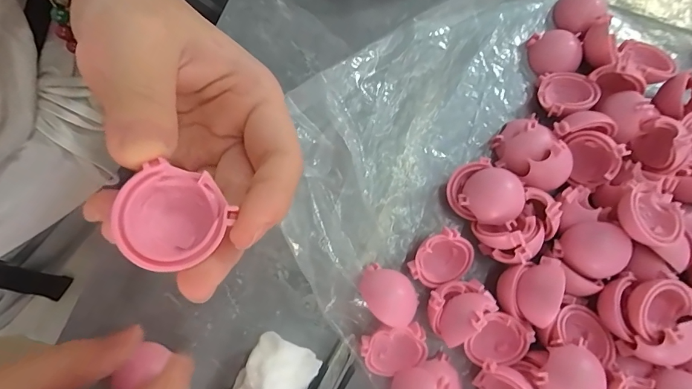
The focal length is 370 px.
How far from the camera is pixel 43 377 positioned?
13.8cm

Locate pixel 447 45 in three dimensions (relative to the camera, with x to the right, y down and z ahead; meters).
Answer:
(0.059, -0.087, 0.218)

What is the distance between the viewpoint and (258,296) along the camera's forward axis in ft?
0.625

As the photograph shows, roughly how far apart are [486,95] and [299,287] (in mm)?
151

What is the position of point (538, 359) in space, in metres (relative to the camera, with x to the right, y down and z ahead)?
(0.091, 0.078, 0.176)

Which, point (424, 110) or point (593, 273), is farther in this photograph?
point (424, 110)

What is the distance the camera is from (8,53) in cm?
25.0

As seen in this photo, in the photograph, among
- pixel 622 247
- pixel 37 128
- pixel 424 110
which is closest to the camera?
pixel 622 247

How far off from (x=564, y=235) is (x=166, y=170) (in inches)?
7.08

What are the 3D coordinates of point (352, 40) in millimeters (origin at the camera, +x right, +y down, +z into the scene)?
(4, -89, 214)

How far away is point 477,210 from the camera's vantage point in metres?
0.185

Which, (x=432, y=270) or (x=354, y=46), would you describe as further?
(x=354, y=46)

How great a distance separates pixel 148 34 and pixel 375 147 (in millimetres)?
118

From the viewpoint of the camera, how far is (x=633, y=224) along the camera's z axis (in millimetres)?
169

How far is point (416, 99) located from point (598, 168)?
0.102m

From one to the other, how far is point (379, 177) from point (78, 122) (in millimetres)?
254

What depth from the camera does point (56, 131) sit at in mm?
286

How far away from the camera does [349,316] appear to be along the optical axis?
18.5 cm

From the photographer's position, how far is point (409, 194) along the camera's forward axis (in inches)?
7.90

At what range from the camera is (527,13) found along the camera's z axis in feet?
0.730

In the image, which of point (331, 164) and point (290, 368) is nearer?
point (290, 368)

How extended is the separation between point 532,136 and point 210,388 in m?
0.205

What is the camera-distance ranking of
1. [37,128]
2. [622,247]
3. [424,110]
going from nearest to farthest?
[622,247]
[424,110]
[37,128]
